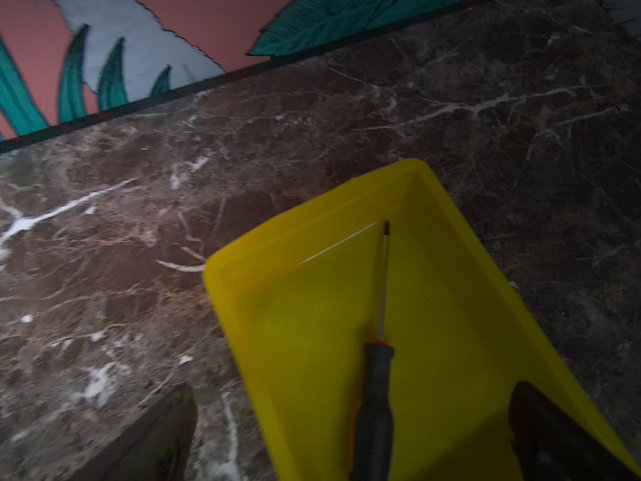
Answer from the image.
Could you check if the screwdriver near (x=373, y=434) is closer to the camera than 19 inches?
yes

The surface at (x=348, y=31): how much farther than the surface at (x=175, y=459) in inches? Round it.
13 inches

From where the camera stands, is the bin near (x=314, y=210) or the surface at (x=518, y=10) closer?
the bin near (x=314, y=210)

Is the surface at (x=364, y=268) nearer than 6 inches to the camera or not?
no

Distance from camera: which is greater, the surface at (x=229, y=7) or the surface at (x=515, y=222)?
the surface at (x=229, y=7)

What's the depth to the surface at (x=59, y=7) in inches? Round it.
12 inches

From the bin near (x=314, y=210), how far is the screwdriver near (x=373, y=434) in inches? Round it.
6 inches

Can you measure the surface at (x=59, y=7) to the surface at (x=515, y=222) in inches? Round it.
18 inches

